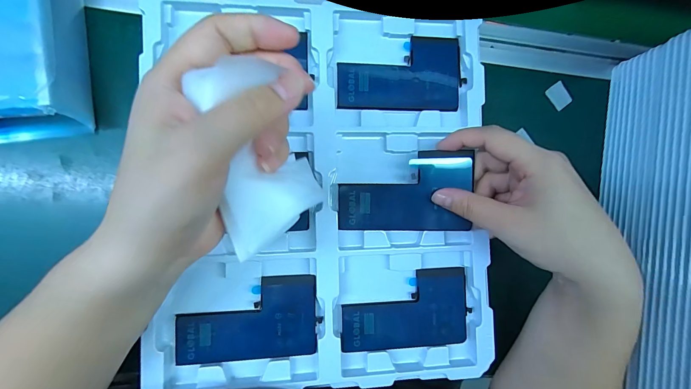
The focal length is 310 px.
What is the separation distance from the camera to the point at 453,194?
237mm

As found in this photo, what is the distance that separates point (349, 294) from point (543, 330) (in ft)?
0.497

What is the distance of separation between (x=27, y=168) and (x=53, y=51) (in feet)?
0.318

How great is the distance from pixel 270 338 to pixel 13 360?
14.8cm

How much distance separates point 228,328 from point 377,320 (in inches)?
4.80

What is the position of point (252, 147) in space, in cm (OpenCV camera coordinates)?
(-5.0, -2.5, 16.5)

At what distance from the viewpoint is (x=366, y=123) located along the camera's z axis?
26.4 cm

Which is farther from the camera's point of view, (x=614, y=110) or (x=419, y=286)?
(x=614, y=110)

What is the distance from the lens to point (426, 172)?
0.250m

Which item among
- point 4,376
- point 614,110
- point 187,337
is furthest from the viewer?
point 614,110

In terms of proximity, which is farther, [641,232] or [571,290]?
[641,232]

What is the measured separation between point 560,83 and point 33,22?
443 mm

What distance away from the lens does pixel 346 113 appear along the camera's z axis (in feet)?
0.860

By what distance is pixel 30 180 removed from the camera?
249 millimetres

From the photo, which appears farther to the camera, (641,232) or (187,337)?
(641,232)

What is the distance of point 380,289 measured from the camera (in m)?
0.267

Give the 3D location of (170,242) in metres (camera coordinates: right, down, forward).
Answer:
(-0.079, 0.022, 0.140)

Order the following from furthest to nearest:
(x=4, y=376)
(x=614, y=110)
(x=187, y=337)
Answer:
(x=614, y=110) → (x=187, y=337) → (x=4, y=376)

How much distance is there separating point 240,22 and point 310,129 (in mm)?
110

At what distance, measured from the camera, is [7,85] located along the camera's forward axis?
0.703ft

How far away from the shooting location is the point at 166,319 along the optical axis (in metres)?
0.242

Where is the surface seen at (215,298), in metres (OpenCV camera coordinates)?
(-0.104, 0.083, 0.245)

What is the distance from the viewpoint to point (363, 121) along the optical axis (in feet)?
0.867
